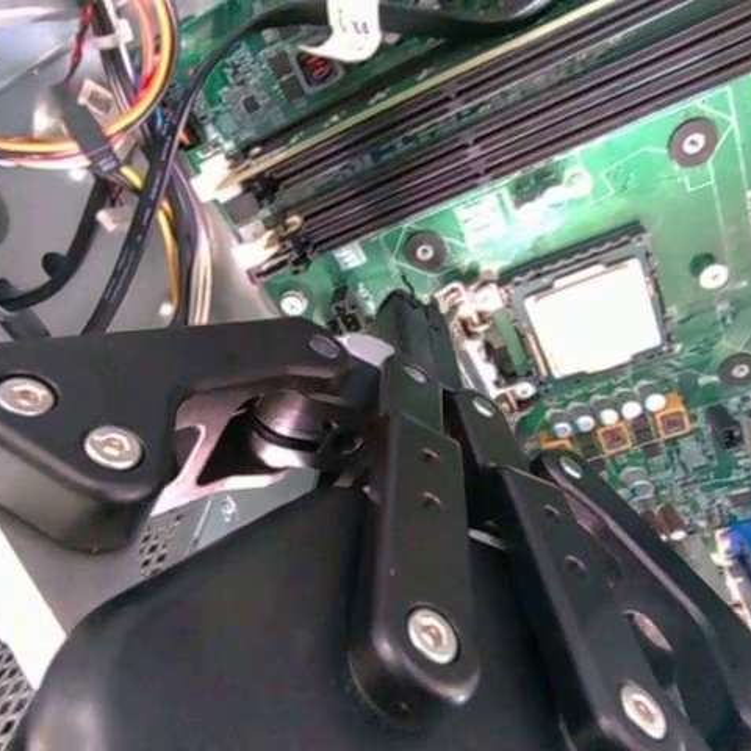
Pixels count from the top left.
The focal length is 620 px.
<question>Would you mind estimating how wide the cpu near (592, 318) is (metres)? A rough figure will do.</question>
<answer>I'd estimate 0.03 metres.</answer>
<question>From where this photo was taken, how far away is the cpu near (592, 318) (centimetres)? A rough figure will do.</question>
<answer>18 centimetres from the camera.</answer>
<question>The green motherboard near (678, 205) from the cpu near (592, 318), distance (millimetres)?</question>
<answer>Just about 38 millimetres.</answer>
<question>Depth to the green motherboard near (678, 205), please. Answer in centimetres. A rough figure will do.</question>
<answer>17 centimetres.</answer>
